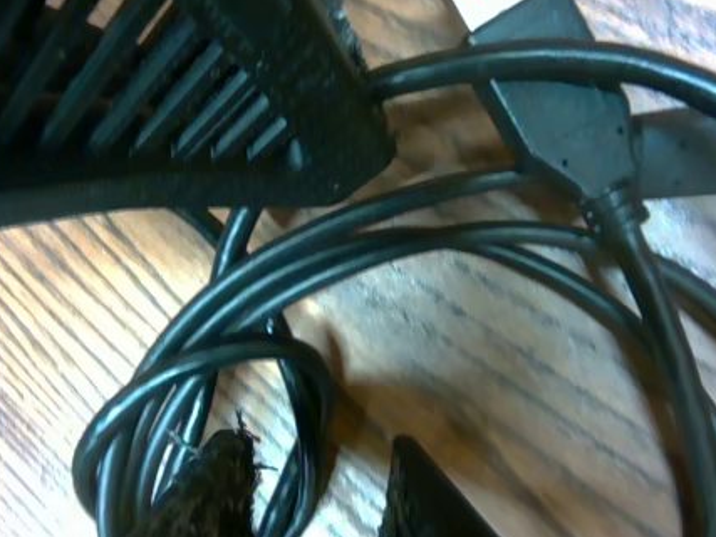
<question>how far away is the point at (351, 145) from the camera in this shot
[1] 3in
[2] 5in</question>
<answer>1</answer>
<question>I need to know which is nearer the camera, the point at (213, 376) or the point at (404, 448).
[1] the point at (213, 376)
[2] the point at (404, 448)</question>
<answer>2</answer>
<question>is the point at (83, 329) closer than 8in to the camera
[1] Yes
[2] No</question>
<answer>1</answer>
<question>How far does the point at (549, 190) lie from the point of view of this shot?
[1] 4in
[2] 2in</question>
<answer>1</answer>
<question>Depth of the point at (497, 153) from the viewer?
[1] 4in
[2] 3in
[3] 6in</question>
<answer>1</answer>
